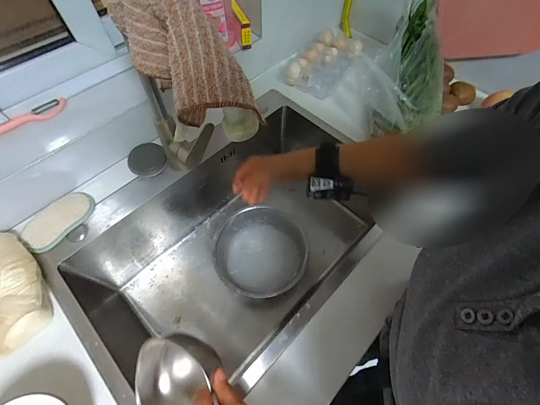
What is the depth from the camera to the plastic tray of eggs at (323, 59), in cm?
74.2
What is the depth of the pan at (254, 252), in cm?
67.6
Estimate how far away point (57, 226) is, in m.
0.52
